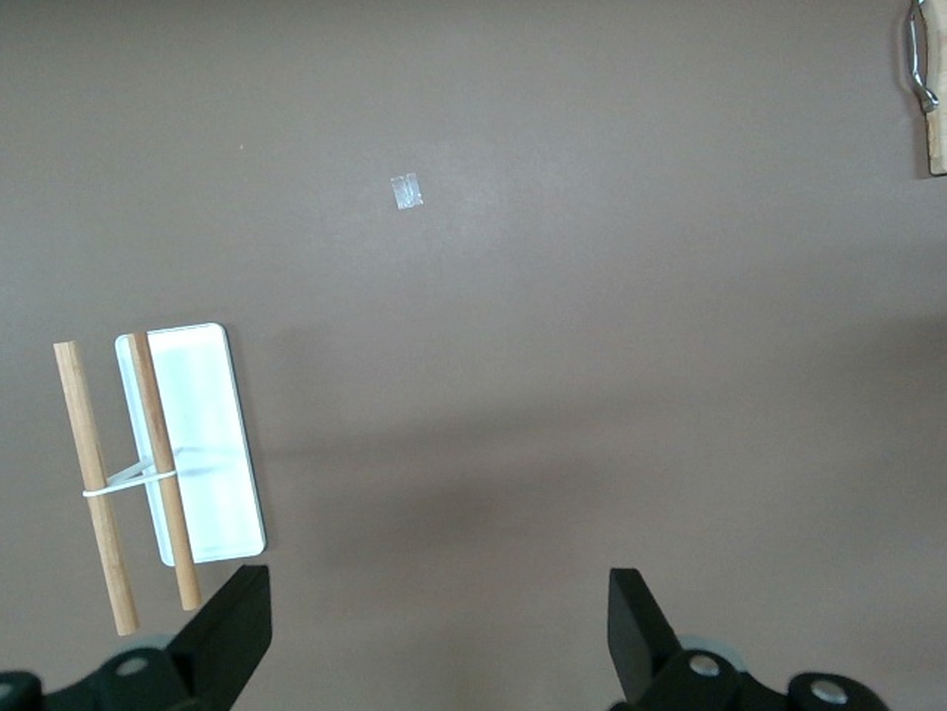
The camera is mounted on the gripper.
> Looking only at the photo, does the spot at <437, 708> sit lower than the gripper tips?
yes
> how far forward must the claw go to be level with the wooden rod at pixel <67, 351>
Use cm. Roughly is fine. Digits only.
27
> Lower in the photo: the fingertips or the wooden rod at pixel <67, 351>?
the fingertips
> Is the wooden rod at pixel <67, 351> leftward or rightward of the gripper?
left
